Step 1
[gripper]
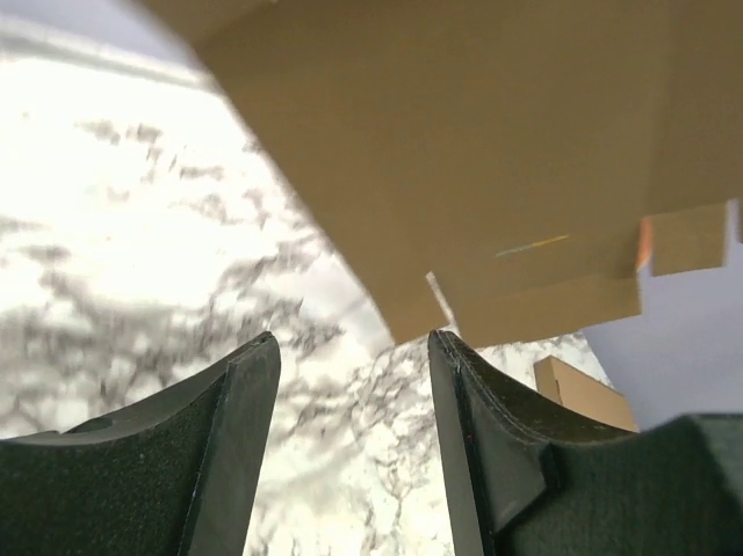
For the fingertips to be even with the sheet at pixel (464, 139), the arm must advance 16.0 cm.
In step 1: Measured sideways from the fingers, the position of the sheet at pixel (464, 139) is 6.2 cm right.
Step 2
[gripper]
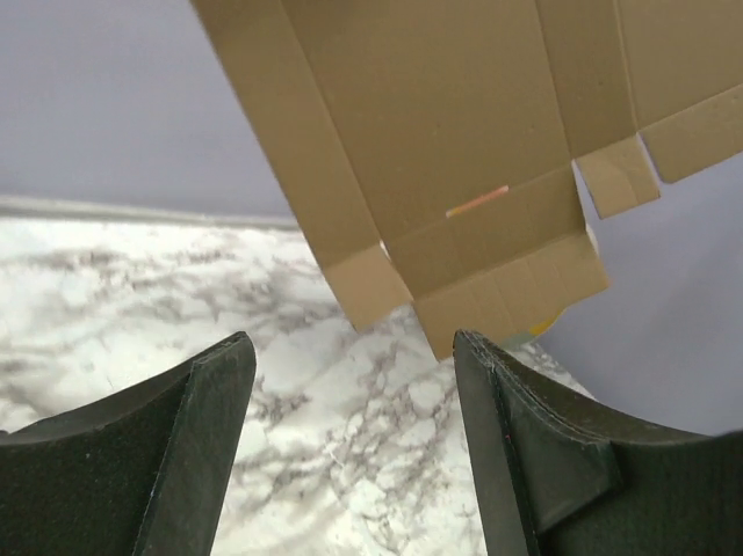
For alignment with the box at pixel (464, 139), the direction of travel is right.
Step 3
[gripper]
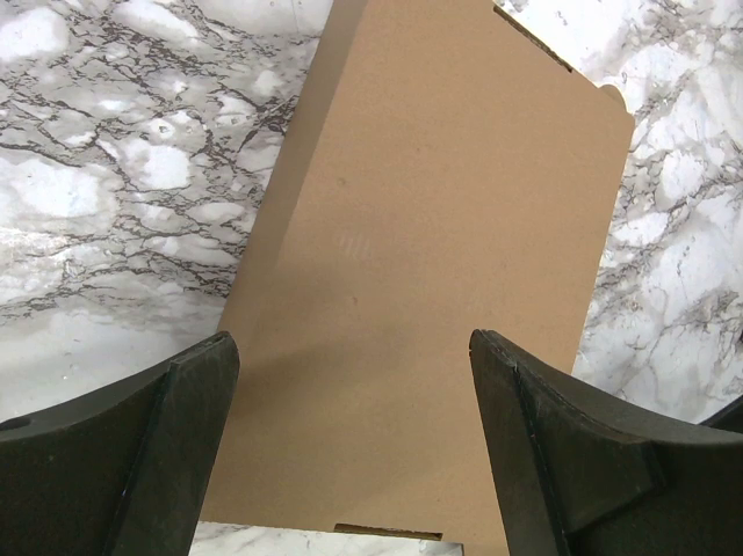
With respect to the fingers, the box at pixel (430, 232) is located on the right.
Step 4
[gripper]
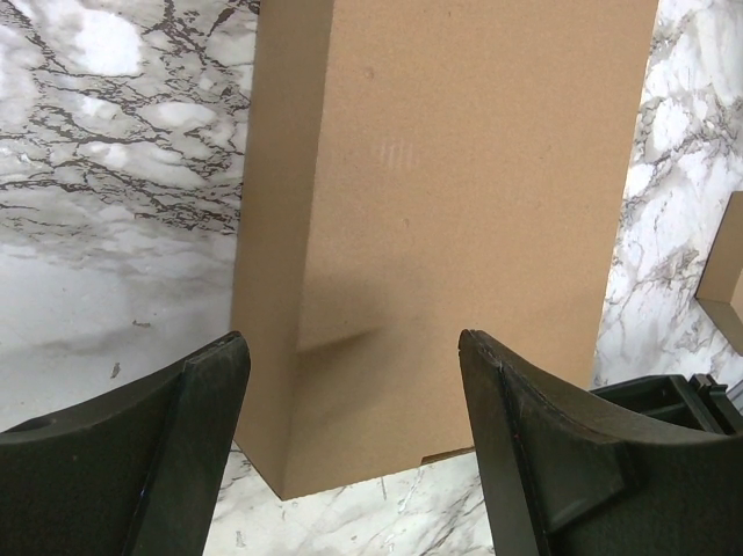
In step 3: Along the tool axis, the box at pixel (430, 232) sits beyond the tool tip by 7.0 cm.
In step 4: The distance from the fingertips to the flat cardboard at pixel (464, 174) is 7.5 cm.
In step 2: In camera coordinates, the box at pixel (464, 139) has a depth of 34.5 cm.
